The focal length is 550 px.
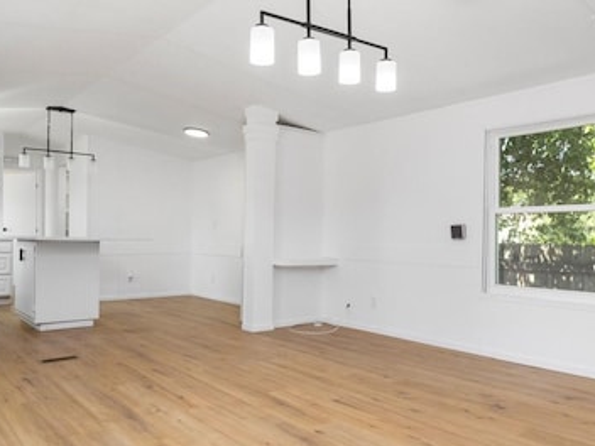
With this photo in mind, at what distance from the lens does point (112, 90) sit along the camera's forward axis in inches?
249

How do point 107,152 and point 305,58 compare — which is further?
point 107,152

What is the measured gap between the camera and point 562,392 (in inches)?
147

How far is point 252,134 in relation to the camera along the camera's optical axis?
6088mm

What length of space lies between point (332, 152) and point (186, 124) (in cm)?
205

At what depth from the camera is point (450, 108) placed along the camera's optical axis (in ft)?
17.1

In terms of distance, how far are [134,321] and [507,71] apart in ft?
16.2

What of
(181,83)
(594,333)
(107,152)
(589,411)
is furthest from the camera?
(107,152)

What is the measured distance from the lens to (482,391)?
3.79 m

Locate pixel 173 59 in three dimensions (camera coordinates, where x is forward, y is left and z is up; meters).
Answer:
(5.16, 1.16, 1.52)

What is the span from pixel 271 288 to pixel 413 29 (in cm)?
329

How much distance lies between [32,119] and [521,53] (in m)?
6.59

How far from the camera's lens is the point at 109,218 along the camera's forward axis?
8.84 m

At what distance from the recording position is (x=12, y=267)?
7659 mm

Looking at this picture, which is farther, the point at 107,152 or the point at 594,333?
the point at 107,152

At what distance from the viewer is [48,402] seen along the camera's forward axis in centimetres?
351

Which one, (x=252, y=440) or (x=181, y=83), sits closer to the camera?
(x=252, y=440)

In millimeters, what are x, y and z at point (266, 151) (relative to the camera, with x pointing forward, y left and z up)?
(6120, 346, 796)

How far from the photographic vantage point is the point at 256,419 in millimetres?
3217

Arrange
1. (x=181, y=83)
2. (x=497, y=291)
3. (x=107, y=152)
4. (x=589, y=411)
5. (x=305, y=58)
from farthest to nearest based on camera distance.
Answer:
1. (x=107, y=152)
2. (x=181, y=83)
3. (x=497, y=291)
4. (x=589, y=411)
5. (x=305, y=58)

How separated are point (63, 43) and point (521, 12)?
3508 mm

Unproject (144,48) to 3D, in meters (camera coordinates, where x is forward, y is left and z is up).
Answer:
(4.97, 1.37, 1.57)

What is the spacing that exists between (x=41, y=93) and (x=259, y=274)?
10.6ft
